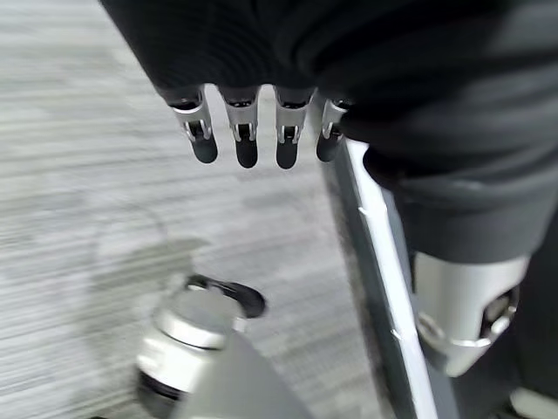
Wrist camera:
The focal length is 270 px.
pixel (52, 257) observed depth: 52.4 centimetres.
pixel (149, 303) depth: 57.0 centimetres.
nearest pick (pixel (200, 353), pixel (57, 100)): Pixel (200, 353).
closer one (pixel (269, 39), pixel (178, 216)): Pixel (269, 39).
distance pixel (166, 140) to pixel (52, 257): 32.3 centimetres.
pixel (166, 140) depth: 61.6 centimetres.
